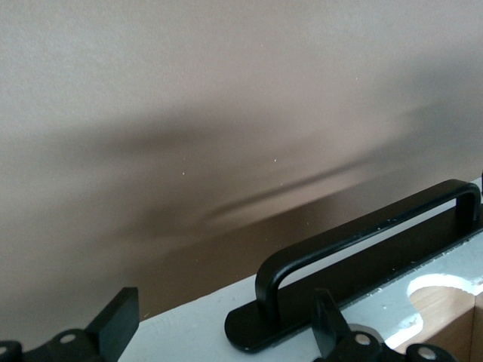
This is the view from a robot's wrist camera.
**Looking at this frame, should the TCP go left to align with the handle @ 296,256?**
nope

